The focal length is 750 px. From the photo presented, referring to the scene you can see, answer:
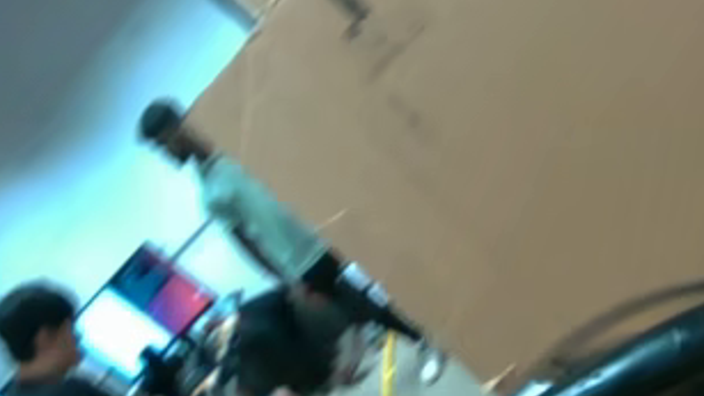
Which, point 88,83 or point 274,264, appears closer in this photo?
point 274,264

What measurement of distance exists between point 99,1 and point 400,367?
205.1cm

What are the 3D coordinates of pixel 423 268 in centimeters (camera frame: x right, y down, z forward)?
(9.5, 9.4, 97.7)

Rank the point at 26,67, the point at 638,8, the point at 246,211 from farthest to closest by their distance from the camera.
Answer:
the point at 26,67, the point at 246,211, the point at 638,8

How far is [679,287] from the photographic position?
97.6 centimetres

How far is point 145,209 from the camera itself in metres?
3.316

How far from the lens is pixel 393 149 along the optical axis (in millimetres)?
926

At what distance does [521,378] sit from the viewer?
102.8 centimetres

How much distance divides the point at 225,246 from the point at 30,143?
35.49 inches

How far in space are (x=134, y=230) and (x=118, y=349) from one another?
997 mm

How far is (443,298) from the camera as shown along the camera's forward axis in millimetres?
991

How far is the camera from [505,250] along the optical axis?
96.4 cm

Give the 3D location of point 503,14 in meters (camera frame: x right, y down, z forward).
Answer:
(0.178, -0.213, 0.870)

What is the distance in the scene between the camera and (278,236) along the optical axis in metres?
2.875

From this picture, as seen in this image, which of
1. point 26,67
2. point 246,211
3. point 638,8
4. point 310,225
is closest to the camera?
point 638,8

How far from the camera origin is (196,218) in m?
3.326

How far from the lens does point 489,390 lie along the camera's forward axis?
1.040 m

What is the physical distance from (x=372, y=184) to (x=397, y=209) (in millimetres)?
47

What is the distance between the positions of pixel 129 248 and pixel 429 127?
8.732 feet

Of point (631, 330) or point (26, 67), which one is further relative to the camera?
point (26, 67)

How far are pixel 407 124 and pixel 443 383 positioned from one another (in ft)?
7.739

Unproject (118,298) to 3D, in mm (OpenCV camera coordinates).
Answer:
(-736, 323, 2417)
